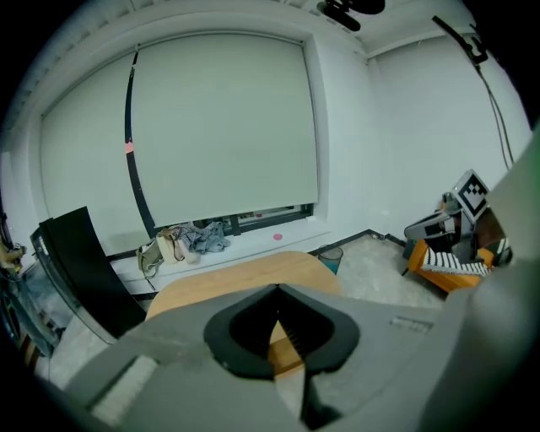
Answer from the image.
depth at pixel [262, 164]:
106.5 cm
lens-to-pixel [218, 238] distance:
105.1 cm
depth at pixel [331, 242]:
140.9 cm
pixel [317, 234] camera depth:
128.1 cm
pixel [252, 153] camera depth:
101.1 cm
